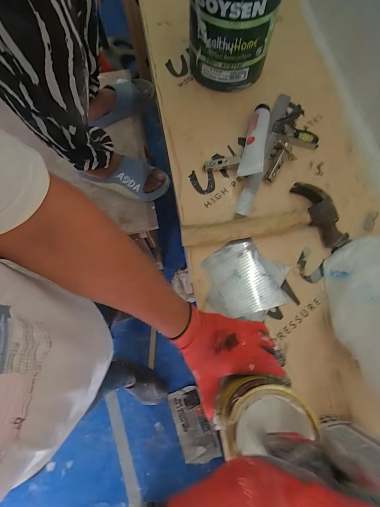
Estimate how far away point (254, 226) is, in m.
0.476
